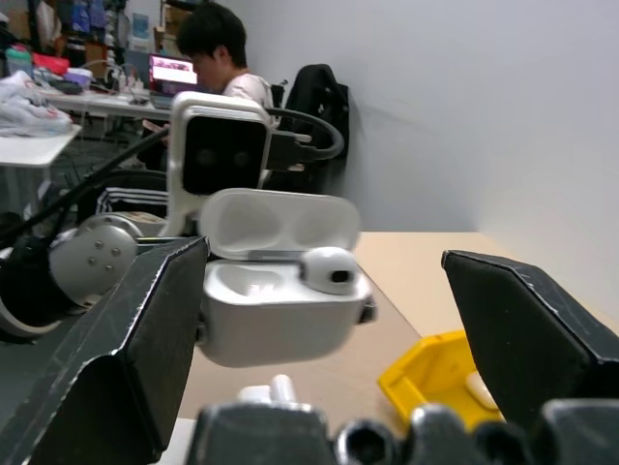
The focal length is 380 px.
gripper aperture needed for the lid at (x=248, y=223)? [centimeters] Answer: 2.8 centimeters
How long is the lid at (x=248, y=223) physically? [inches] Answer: 2.7 inches
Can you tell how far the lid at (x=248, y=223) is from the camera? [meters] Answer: 0.159 meters
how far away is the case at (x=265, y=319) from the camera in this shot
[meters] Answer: 0.125 meters
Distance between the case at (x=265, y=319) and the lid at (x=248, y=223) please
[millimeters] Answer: 48 millimeters
